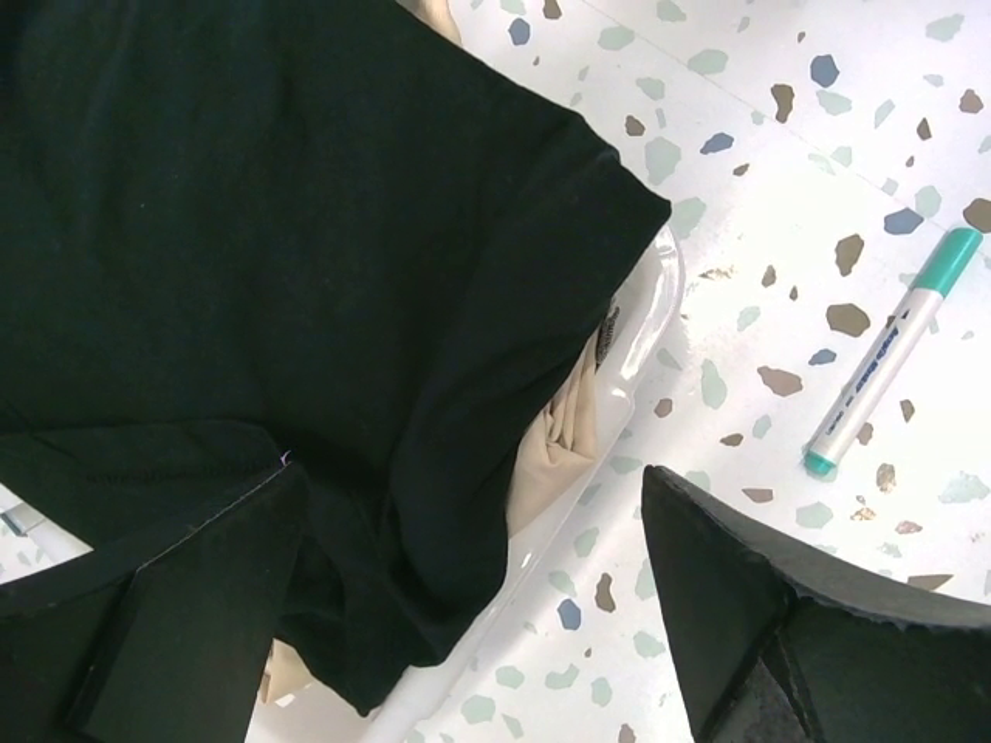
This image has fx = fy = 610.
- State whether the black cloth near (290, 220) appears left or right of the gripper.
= left
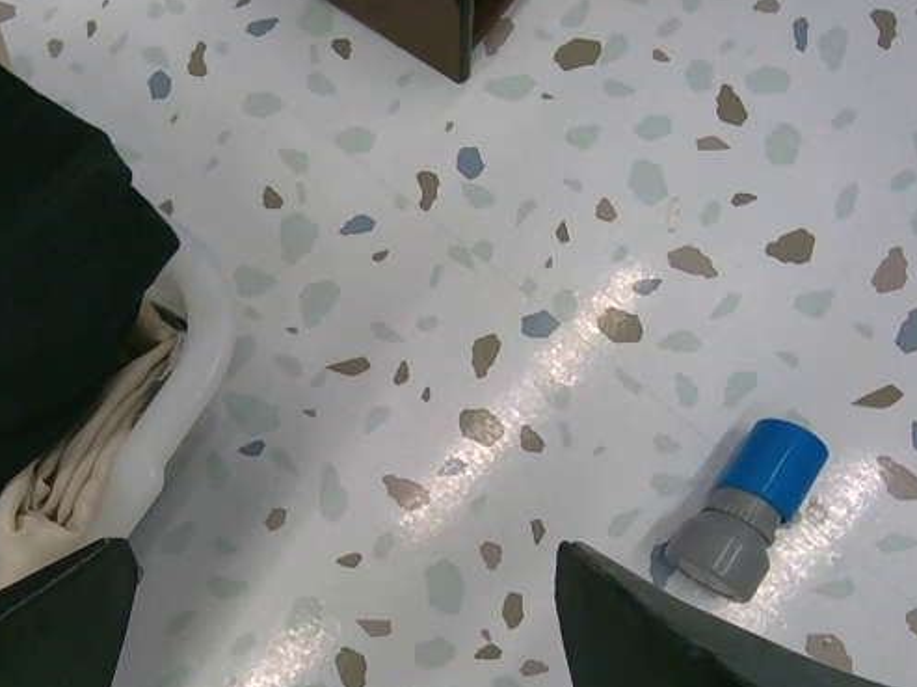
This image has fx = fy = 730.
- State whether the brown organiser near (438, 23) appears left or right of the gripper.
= right
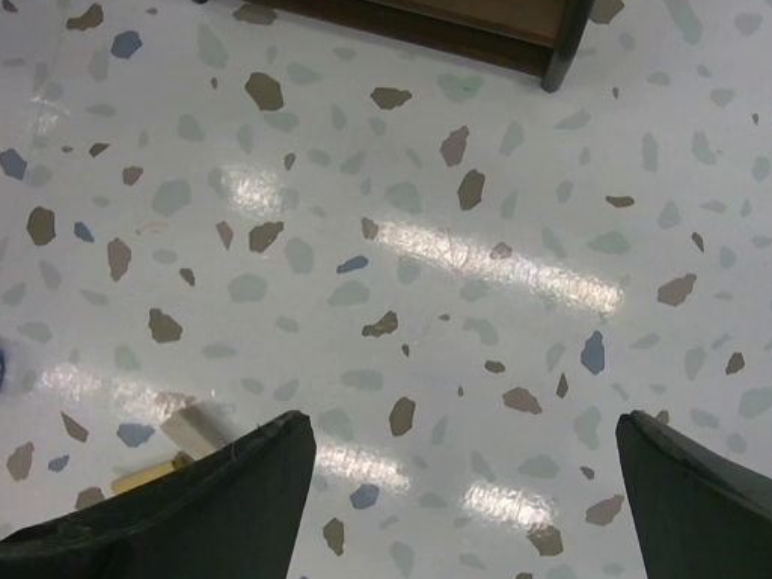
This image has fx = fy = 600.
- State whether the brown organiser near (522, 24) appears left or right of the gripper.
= right
